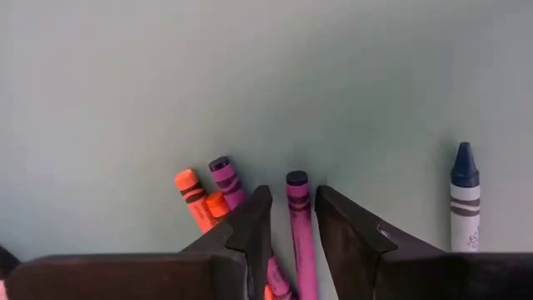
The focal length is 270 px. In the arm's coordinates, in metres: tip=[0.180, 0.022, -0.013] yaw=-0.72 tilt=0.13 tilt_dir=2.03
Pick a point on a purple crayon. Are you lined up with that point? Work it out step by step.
Purple crayon: at (299, 225)
Where the gripper would land: (293, 200)
Offset right in the image ≈ 0.003 m
Offset up in the image ≈ -0.003 m
Image right, in the arm's axes = (cos(yaw), sin(yaw)) = (cos(-0.72), sin(-0.72)) = (0.752, -0.659)
Image up, in the arm's axes = (-sin(yaw), cos(yaw)) = (0.659, 0.752)
Move = offset right × image right + offset up × image up = 0.003 × (0.752, -0.659) + (-0.003) × (0.659, 0.752) = (0.000, -0.004) m
Goal = tip + move = (0.180, 0.022) + (0.000, -0.004) = (0.180, 0.018) m
Distance to move = √(0.000² + (-0.004)²) = 0.004 m
Lined up (within 0.02 m)? 0.004 < 0.02, so yes
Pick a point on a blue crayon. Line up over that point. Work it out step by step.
Blue crayon: at (465, 196)
Where the gripper would land: (293, 200)
Offset right in the image ≈ 0.057 m
Offset up in the image ≈ 0.011 m
Image right, in the arm's axes = (cos(yaw), sin(yaw)) = (cos(-0.72), sin(-0.72)) = (0.752, -0.659)
Image up, in the arm's axes = (-sin(yaw), cos(yaw)) = (0.659, 0.752)
Move = offset right × image right + offset up × image up = 0.057 × (0.752, -0.659) + 0.011 × (0.659, 0.752) = (0.050, -0.029) m
Goal = tip + move = (0.180, 0.022) + (0.050, -0.029) = (0.230, -0.007) m
Distance to move = √(0.050² + (-0.029)²) = 0.058 m
Lined up before the move (within 0.02 m)? 0.058 ≥ 0.02, so no
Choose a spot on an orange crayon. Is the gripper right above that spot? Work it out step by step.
Orange crayon: at (193, 200)
Where the gripper would land: (293, 200)
Offset right in the image ≈ -0.037 m
Offset up in the image ≈ 0.005 m
Image right, in the arm's axes = (cos(yaw), sin(yaw)) = (cos(-0.72), sin(-0.72)) = (0.752, -0.659)
Image up, in the arm's axes = (-sin(yaw), cos(yaw)) = (0.659, 0.752)
Move = offset right × image right + offset up × image up = -0.037 × (0.752, -0.659) + 0.005 × (0.659, 0.752) = (-0.025, 0.028) m
Goal = tip + move = (0.180, 0.022) + (-0.025, 0.028) = (0.155, 0.050) m
Distance to move = √((-0.025)² + 0.028²) = 0.038 m
Lined up (within 0.02 m)? 0.038 ≥ 0.02, so no
